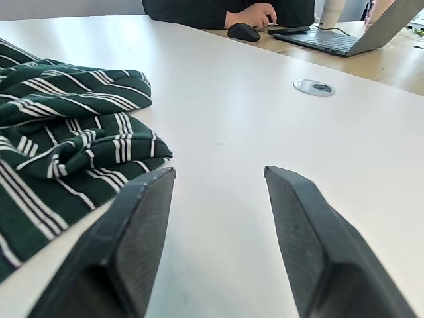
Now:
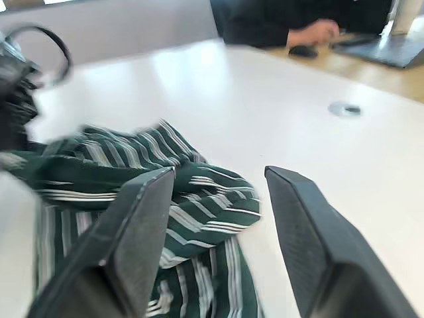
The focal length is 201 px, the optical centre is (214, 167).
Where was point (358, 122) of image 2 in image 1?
[332, 101]
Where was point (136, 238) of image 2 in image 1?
on the gripper
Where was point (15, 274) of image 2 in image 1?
out of view
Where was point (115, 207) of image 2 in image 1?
on the gripper
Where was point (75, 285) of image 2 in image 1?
on the gripper
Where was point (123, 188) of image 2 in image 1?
on the gripper
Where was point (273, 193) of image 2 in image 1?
on the gripper
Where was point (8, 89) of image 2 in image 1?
out of view
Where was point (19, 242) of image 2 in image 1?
out of view
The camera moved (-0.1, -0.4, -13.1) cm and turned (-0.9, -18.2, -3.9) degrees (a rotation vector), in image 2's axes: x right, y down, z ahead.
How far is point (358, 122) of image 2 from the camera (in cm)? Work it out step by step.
Same point in image 1: (332, 101)
Lens distortion: small
With the camera's turn undone = (332, 101) rotated by (0.9, 18.2, 3.9) degrees = (450, 90)
Shift in x = 450 - 358 = 92 px
Pixels from centre = 450 - 214 = 236 px
Depth = (focal length * move right - pixels from centre * move ahead) / shift = (201 * (-0.1) - 236 * (-13.1)) / 92 = (-20.1 - (-3091.6)) / 92 = 3071.5 / 92 = 33.4 cm
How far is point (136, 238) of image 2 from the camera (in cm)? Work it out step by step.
Same point in image 1: it moves with the camera, so can't triangulate
Depth: about 6.1 cm
